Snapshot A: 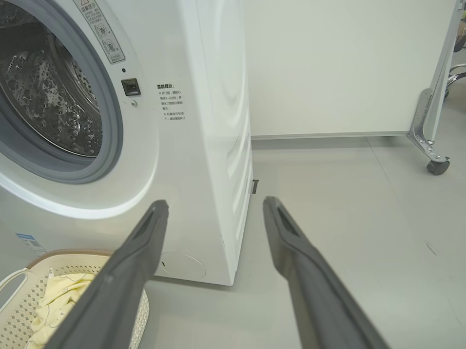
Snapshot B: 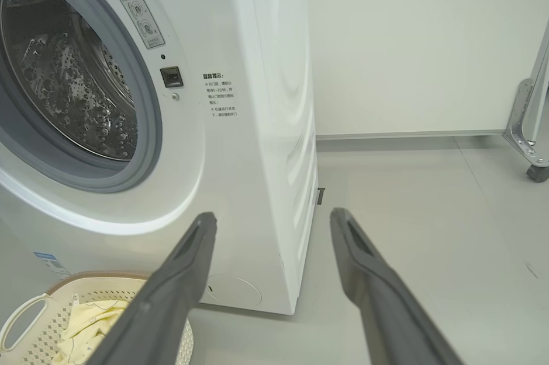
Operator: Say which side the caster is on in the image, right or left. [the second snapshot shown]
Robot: Right.
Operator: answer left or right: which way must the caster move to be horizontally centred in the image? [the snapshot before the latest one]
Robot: Left.
